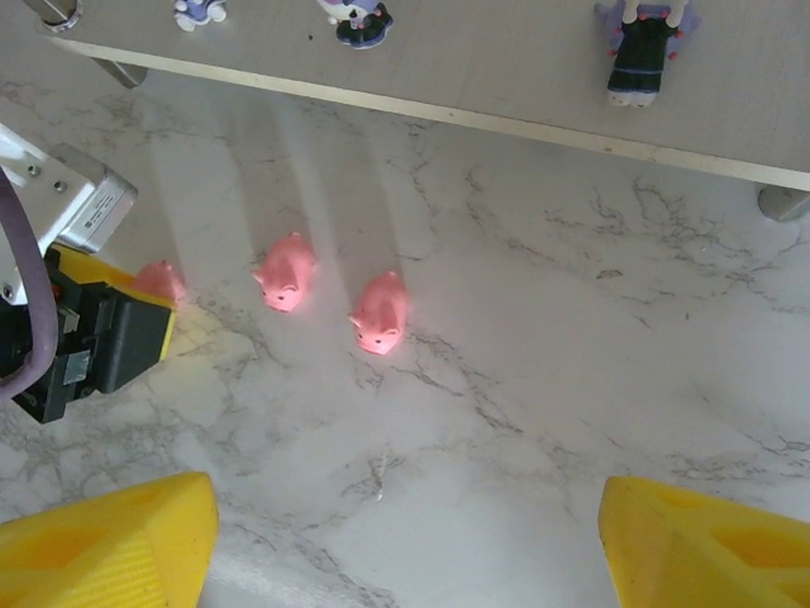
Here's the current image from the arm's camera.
Prompt: Tell me the width of the pink pig @ (381, 317) in the real world.
A) 29 mm B) 15 mm C) 8 mm D) 56 mm
Response: A)

Prompt: Determine the length of the pink pig @ (381, 317).
A) 45 mm B) 89 mm C) 23 mm
Response: A)

Prompt: How far apart are the pink pig @ (381, 317) and the dark plastic figurine @ (363, 22) in real space, point to point?
A) 158 mm B) 498 mm C) 281 mm D) 884 mm
Response: A)

Prompt: How far into the scene is the dark plastic figurine @ (363, 22), counting from the camera?
A) 260 mm B) 136 mm C) 955 mm D) 498 mm
Response: A)

Prompt: For this image, determine the depth of the pink pig @ (381, 317).
A) 1386 mm B) 289 mm C) 632 mm D) 132 mm
Response: B)

